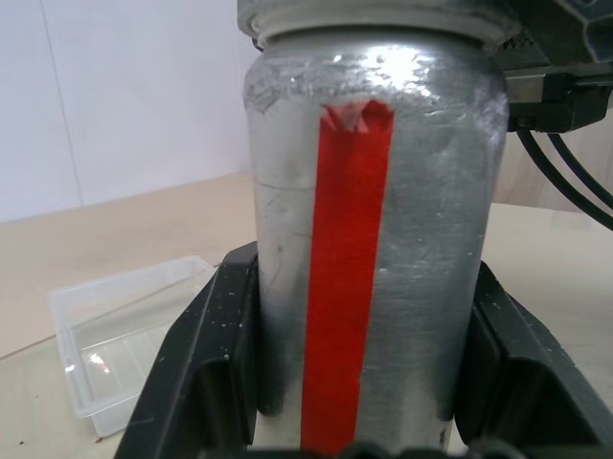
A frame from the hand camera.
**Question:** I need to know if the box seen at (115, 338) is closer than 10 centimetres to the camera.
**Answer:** no

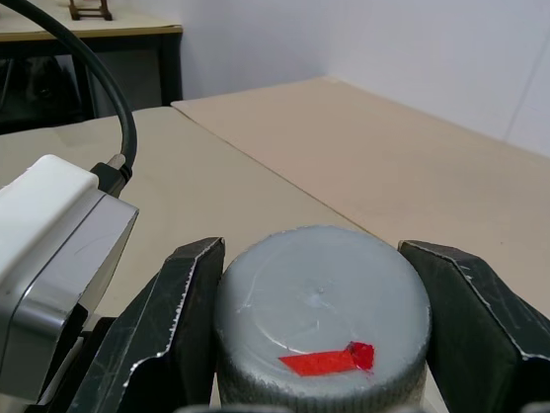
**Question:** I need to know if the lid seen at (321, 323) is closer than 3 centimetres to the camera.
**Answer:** no

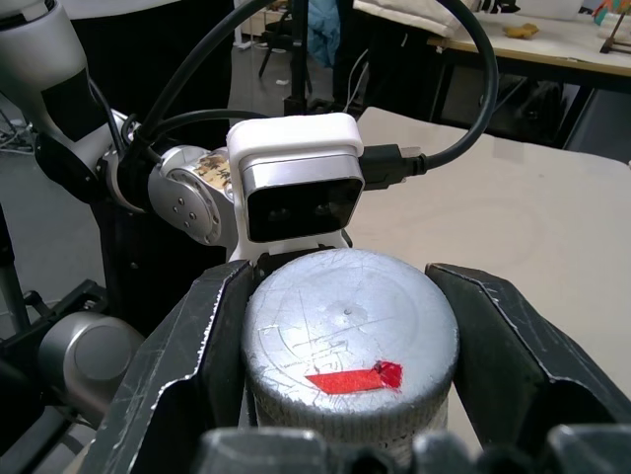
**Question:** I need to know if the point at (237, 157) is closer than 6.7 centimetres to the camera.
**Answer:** no

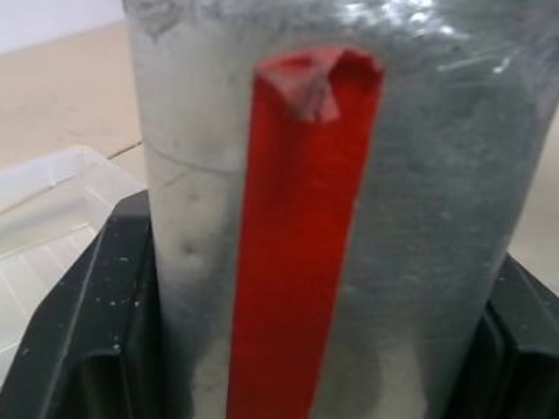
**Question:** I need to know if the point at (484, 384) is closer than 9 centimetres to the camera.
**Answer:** yes

